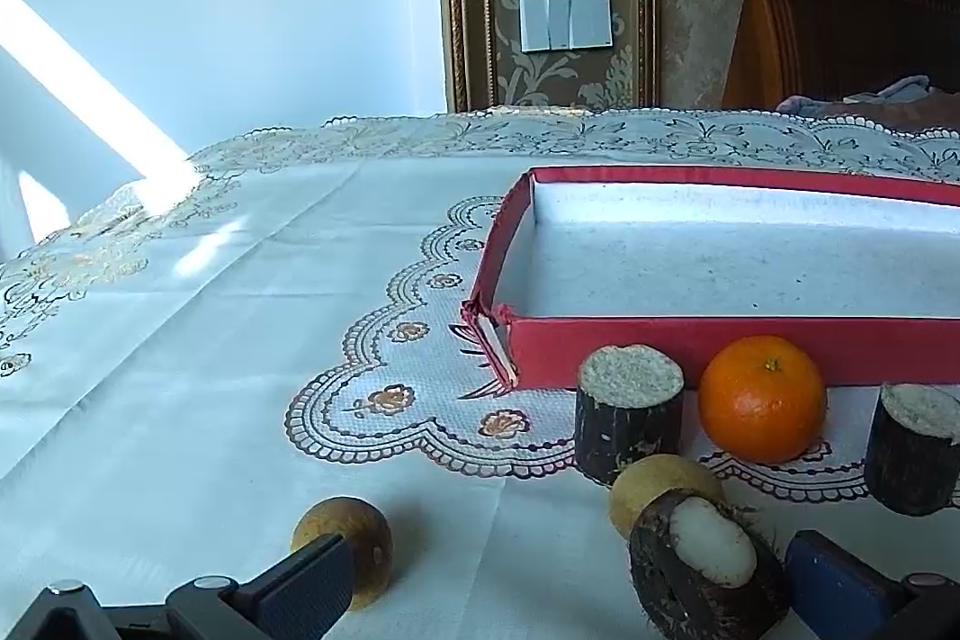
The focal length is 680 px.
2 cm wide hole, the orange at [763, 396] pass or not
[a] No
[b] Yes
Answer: a
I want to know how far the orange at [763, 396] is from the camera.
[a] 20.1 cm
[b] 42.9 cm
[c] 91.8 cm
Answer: a
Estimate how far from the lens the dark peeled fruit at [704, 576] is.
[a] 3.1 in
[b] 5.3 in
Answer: b
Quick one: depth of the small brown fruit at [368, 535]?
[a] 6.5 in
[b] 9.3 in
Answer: a
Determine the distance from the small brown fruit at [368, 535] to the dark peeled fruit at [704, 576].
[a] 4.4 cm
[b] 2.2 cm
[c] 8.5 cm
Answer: c
